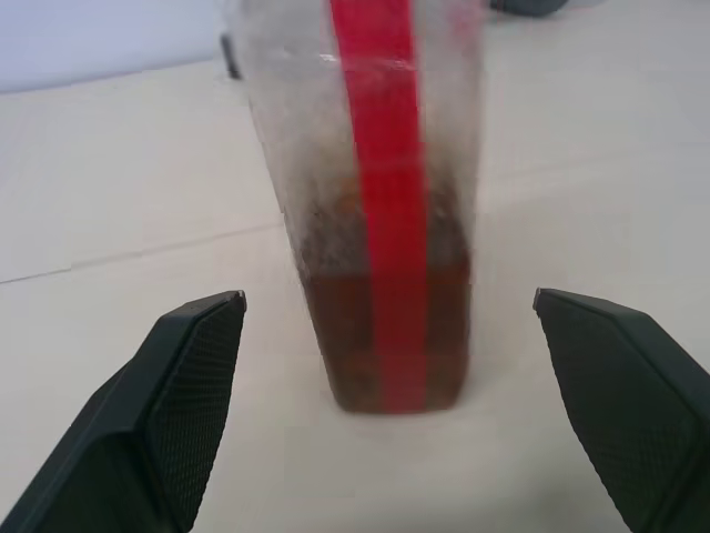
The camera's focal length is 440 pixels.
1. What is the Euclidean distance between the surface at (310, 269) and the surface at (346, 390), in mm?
46 millimetres
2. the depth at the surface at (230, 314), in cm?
9.0 centimetres
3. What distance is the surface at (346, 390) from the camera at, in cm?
13.3 centimetres
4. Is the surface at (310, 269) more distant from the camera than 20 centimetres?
no
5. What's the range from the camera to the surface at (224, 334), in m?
0.086 metres
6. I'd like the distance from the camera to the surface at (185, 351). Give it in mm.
69 millimetres
